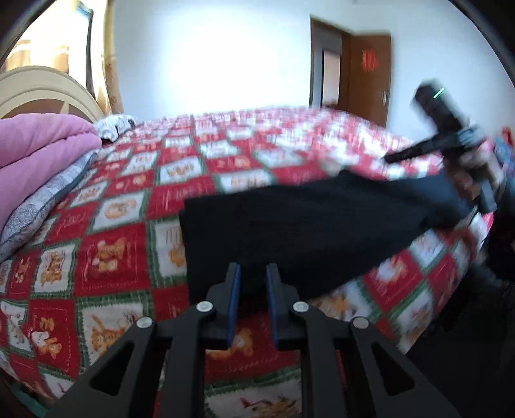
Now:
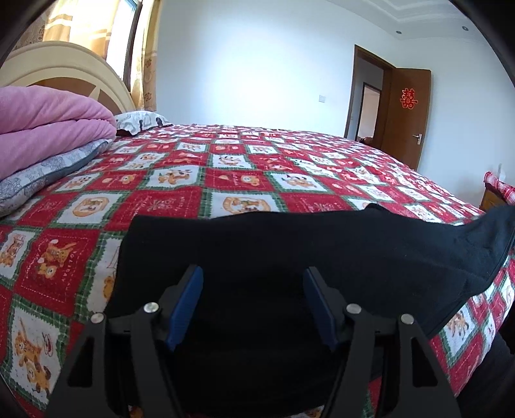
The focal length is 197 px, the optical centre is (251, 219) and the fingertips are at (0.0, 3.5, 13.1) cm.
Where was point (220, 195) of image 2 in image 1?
[225, 178]
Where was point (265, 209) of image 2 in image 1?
[261, 184]
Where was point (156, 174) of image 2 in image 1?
[164, 171]
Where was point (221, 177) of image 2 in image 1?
[219, 163]
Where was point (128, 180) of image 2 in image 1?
[142, 181]
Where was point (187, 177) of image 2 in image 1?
[192, 168]
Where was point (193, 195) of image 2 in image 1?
[206, 181]
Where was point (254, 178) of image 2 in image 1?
[244, 160]
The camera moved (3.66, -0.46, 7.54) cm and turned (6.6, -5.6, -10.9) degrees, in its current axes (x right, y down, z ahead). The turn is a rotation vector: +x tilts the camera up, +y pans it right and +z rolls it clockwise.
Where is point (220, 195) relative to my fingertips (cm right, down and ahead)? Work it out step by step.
Match in image 1: (225, 178)
Lens distortion: small
Corrected for the turn = (225, 178) rotated by (-6.6, 5.6, 10.9) degrees = (250, 199)
Disparity in x = 250 − 220 = 30 px
Pixels from centre = 250 − 251 = -1 px
Depth = (focal length × move right − pixels from centre × move ahead) ÷ disparity = (197 × 3.66 − (-1) × 7.54) ÷ 30 = (721.02 − (-7.54)) ÷ 30 = 728.56 ÷ 30 = 24.3 cm
Right of the camera ≈ -3.9 cm
Down from the camera ≈ -3.1 cm
Offset = (right, down, depth) − fingertips = (-3.9, -3.1, 24.3) − (0.0, 3.5, 13.1) = (-3.9, -6.6, 11.2) cm
Would the fingertips close on that exact spot? no
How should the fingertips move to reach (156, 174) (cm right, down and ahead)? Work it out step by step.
Match in image 1: (164, 171)
Lens distortion: significant, but it mostly cancels in the depth
Corrected for the turn = (164, 171) rotated by (-6.6, 5.6, 10.9) degrees = (196, 183)
Disparity in x = 196 − 156 = 40 px
Pixels from centre = 196 − 251 = -55 px
Depth = (focal length × move right − pixels from centre × move ahead) ÷ disparity = (197 × 3.66 − (-55) × 7.54) ÷ 40 = (721.02 − (-414.7)) ÷ 40 = 1135.72 ÷ 40 = 28.4 cm
Right of the camera ≈ -15.1 cm
Down from the camera ≈ -7.2 cm
Offset = (right, down, depth) − fingertips = (-15.1, -7.2, 28.4) − (0.0, 3.5, 13.1) = (-15.1, -10.7, 15.3) cm
Would the fingertips close on that exact spot? no
